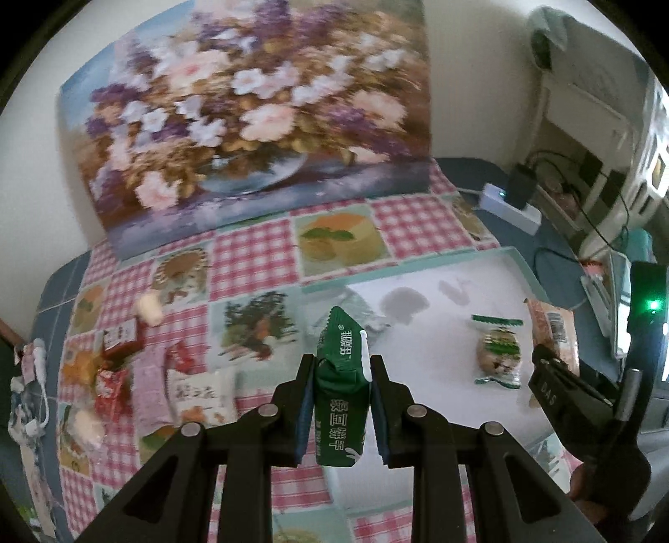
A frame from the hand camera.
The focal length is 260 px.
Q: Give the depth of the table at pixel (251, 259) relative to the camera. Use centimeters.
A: 34.0 centimetres
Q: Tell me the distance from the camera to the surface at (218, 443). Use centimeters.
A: 6.2 centimetres
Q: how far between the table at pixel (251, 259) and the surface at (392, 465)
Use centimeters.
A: 32.4 centimetres
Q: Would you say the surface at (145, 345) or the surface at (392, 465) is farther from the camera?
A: the surface at (145, 345)
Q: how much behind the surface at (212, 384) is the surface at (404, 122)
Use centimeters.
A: 8.1 centimetres
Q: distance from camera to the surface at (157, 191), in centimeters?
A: 31.3 centimetres
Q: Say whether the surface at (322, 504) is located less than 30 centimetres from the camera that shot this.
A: yes
